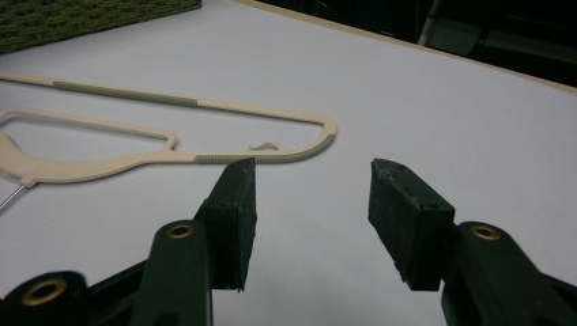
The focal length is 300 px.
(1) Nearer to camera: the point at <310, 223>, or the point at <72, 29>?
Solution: the point at <310, 223>
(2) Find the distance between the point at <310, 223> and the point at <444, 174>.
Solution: approximately 12.6 centimeters
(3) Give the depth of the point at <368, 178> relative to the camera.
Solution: approximately 23.1 centimeters
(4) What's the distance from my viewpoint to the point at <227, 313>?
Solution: approximately 15.0 centimeters
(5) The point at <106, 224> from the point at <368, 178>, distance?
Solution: approximately 18.4 centimeters
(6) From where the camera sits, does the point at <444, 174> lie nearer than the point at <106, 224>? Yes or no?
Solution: no
